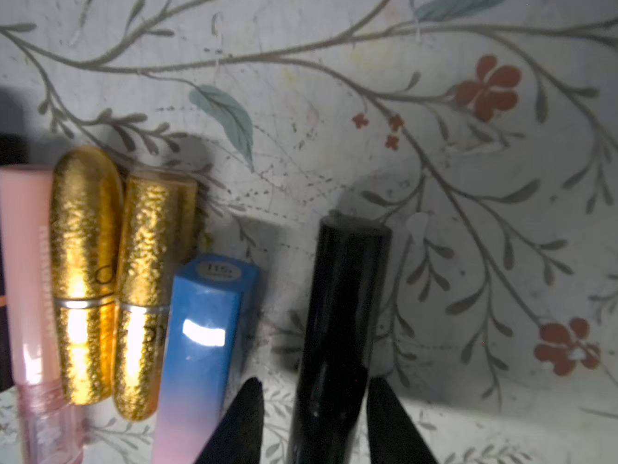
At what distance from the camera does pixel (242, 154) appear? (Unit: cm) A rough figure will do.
9 cm

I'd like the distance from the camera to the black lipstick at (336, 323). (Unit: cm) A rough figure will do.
8 cm

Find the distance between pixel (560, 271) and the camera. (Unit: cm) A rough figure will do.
9 cm

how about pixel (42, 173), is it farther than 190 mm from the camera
No

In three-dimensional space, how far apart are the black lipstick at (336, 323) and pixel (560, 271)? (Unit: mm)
68 mm

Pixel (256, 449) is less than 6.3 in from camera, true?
Yes

